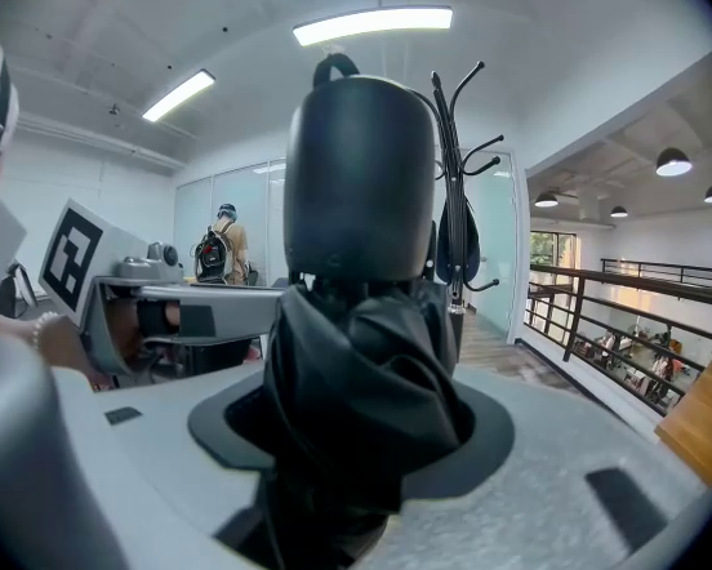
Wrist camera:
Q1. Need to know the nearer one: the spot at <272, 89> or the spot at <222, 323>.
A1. The spot at <222, 323>

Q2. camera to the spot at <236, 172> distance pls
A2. About 2.24 meters

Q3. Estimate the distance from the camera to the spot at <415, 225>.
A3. About 0.08 meters

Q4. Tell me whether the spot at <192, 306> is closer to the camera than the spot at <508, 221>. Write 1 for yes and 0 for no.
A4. 1

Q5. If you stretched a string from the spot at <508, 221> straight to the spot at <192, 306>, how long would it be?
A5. About 2.82 meters

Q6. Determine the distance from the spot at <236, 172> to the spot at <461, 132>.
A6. About 3.07 meters

